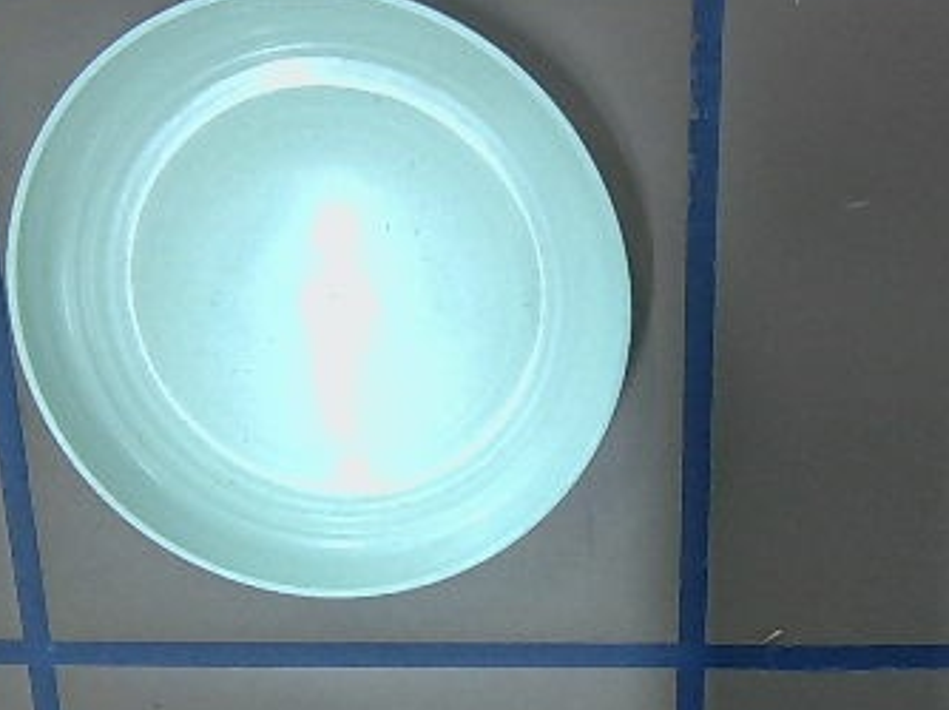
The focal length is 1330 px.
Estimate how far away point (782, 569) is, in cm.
47.6
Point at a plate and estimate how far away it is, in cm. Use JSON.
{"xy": [316, 257], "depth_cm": 43.7}
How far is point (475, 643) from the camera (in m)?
0.49
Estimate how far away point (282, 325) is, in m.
0.44
